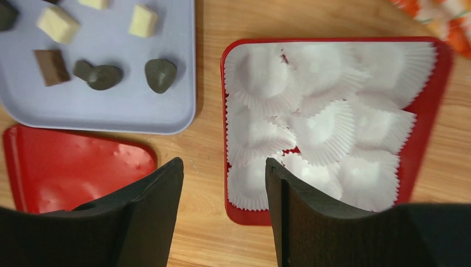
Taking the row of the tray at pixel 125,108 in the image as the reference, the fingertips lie below it.
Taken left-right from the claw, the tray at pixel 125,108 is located 4.6 inches left.
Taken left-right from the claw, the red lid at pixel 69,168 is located 8.1 inches left.
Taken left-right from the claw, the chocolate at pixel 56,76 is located 6.9 inches left.
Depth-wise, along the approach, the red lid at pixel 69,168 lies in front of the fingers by 3.1 inches.
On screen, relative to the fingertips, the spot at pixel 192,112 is higher.
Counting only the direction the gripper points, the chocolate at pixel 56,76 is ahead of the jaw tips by 4.6 inches.
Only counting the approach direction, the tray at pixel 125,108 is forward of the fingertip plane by 4.5 inches.
